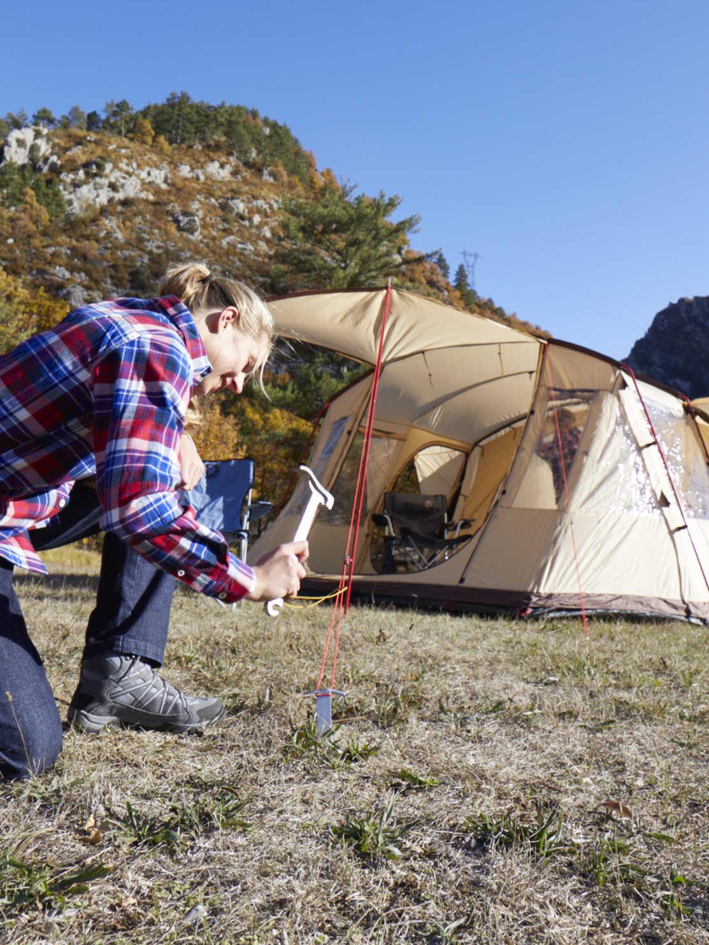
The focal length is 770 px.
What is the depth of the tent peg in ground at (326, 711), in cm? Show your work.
Edges: (324, 689), (324, 735)
True size ≈ 13.6 cm
Size in the image = 735 − 689 = 46 px
Depth = focal length × true size ÷ size in the image = 770 × 13.6 ÷ 46 = 227.7 cm
